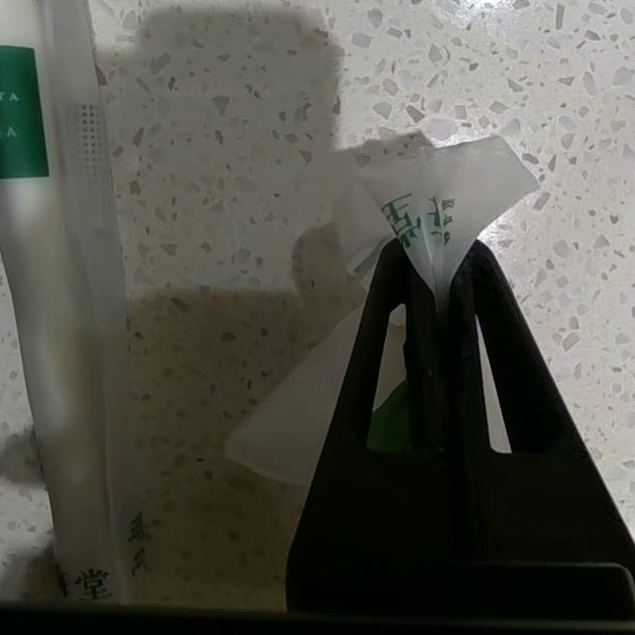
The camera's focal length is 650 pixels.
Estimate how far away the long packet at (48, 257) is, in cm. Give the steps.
Real span ≈ 2.8 cm
Endpoints: (3, 263), (120, 248)
Span in the image = sqrt((120 - 3)^2 + (263 - 248)^2) = 118 px
Depth = focal length * real span / span in the image = 650 * 2.8 / 118 = 15.4 cm
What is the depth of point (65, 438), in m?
0.161
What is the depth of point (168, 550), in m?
0.189
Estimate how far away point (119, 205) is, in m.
0.171
